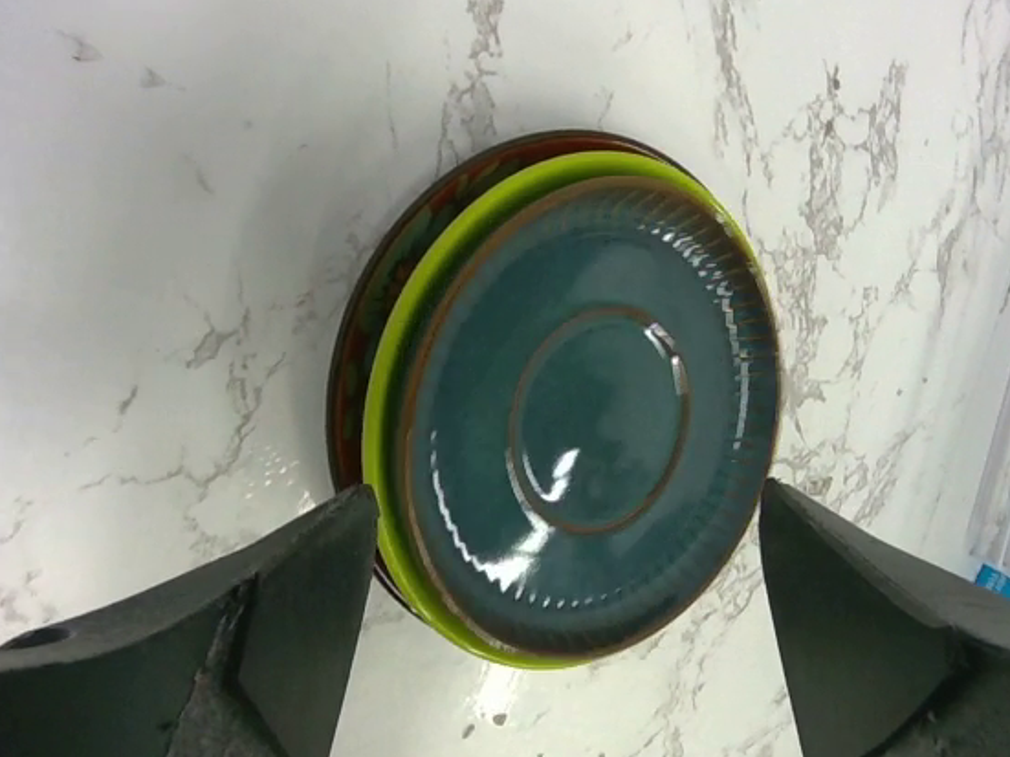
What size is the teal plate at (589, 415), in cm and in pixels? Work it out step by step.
Actual size: about 13.9 cm
Edges: (589, 180), (589, 655)
Size in the image = 655 - 180 = 475 px
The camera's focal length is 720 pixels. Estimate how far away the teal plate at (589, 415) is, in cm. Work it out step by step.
Distance from the camera = focal length * actual size / size in the image = 720 * 13.9 / 475 = 21.1 cm
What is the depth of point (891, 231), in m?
0.32
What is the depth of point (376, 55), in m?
0.18
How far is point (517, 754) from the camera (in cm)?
25.6
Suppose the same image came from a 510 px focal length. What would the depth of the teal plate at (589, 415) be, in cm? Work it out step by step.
Distance from the camera = focal length * actual size / size in the image = 510 * 13.9 / 475 = 14.9 cm
